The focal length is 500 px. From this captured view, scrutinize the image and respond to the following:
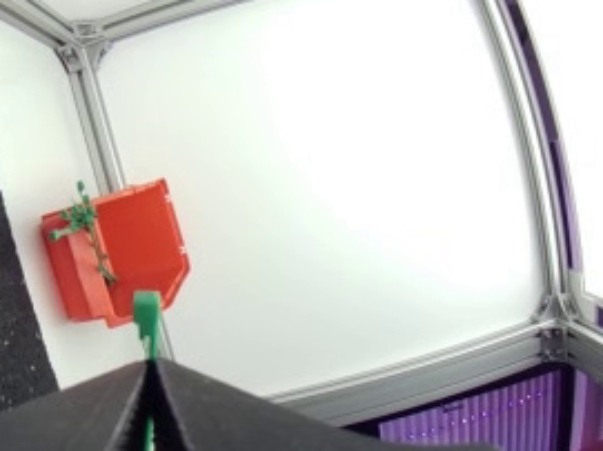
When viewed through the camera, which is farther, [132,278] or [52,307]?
[132,278]

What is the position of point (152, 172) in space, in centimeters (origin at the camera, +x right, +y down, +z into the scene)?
(-25.2, -9.2, 82.9)

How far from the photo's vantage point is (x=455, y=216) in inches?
34.60

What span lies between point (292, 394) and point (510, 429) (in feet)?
8.139

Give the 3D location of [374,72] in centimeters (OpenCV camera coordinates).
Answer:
(13.7, -25.9, 84.2)

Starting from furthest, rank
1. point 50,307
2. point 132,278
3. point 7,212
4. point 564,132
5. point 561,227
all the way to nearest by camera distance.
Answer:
1. point 561,227
2. point 564,132
3. point 132,278
4. point 50,307
5. point 7,212

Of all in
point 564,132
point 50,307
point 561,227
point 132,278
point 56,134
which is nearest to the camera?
point 50,307

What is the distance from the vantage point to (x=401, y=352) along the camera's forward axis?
2.946 feet

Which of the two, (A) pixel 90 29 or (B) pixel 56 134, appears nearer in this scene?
(B) pixel 56 134

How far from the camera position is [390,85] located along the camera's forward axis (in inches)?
33.32

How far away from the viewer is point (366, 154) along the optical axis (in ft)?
2.806

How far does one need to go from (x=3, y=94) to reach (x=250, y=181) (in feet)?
1.431

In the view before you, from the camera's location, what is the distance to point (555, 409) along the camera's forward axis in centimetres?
274.2

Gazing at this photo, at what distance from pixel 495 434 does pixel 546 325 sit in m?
2.278

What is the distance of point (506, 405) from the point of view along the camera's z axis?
2710 millimetres

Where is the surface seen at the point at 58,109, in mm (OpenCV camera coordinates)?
(-358, -180, 684)

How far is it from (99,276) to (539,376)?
2.884 m

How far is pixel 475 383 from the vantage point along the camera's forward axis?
2.877 ft

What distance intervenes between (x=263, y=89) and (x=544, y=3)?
0.511m

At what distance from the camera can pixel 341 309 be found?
0.880 metres

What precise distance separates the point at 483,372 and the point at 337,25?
664 millimetres

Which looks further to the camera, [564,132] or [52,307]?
[564,132]

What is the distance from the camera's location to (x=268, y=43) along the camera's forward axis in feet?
2.698
